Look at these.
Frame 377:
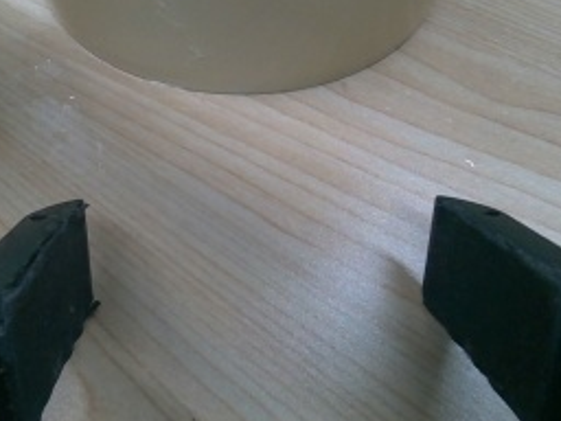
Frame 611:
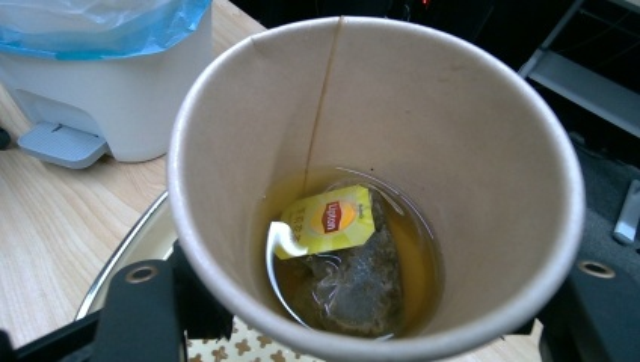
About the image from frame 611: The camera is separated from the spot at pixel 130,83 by 0.277 m.
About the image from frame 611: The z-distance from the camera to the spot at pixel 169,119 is 0.333 m.
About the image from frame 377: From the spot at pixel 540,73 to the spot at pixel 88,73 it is 0.132 m.
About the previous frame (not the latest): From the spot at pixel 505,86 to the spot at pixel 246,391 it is 0.111 m.
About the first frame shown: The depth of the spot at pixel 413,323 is 0.108 m.
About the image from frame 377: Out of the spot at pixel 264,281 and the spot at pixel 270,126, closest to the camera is the spot at pixel 264,281.
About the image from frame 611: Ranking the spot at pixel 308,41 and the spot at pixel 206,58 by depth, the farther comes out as the spot at pixel 206,58.
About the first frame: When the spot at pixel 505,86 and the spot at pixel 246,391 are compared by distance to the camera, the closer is the spot at pixel 246,391.
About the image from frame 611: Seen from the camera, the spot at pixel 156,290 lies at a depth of 0.063 m.
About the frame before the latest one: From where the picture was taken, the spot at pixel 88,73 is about 0.130 m away.
